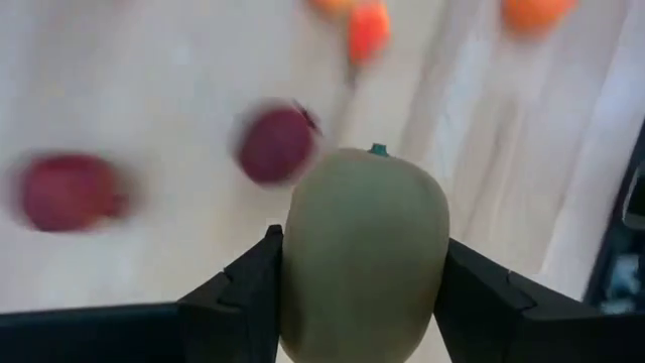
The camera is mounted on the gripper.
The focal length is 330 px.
Camera distance of the spot at pixel (278,191), in meters? Answer: 0.217 metres.
What's the z-distance of the spot at pixel (516,182) from the camera, in meters? Answer: 0.242 metres.
what depth is the spot at pixel (114,226) at
(in meters) Answer: 0.203 metres.
What is the distance between the spot at pixel (516,182) and the spot at pixel (409,24), measured point to point, in meters? Answer: 0.139 metres.
Need depth of the spot at pixel (604,197) from the camera. (in meters) Answer: 0.254 metres.
The spot at pixel (536,221) is it farther from camera than the spot at pixel (202,130)? Write 1 for yes and 0 for no. Answer: 1
The spot at pixel (409,24) — depth, in meters? Answer: 0.224 metres.
Can you measure the spot at pixel (604,197) to the spot at pixel (202,130), in meters? Answer: 0.305 metres.
